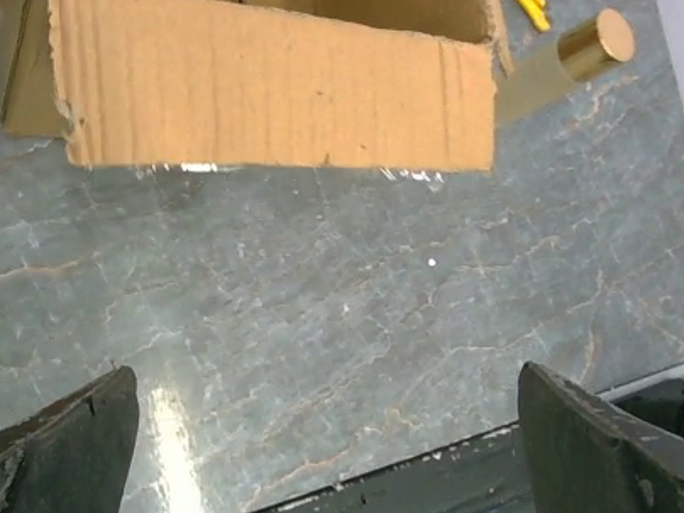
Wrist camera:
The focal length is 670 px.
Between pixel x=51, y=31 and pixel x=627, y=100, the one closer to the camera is pixel x=51, y=31.
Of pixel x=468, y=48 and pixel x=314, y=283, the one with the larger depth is pixel x=314, y=283.
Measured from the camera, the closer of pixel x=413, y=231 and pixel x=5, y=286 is pixel x=5, y=286.
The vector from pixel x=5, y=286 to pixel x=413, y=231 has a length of 0.316 m.
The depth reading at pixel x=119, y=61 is 0.273 m.
